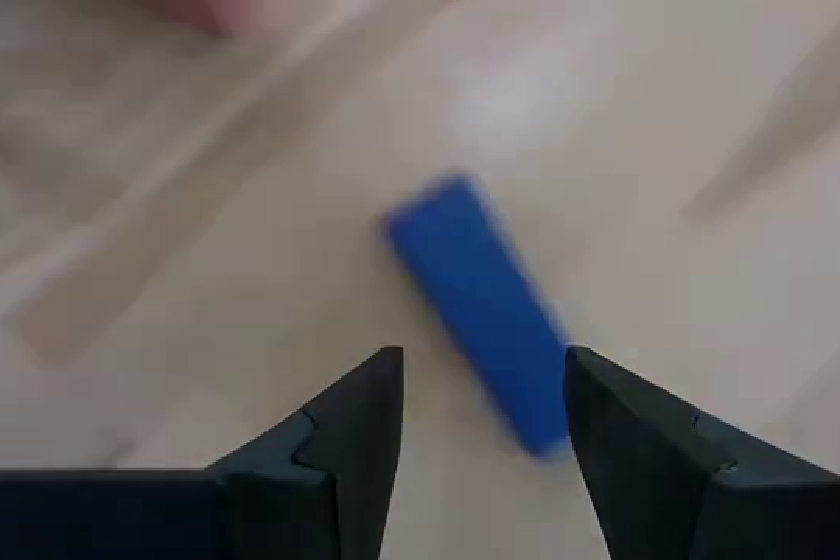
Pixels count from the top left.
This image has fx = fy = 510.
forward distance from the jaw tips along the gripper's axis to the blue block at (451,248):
2 centimeters
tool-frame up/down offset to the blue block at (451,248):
up by 2 centimeters
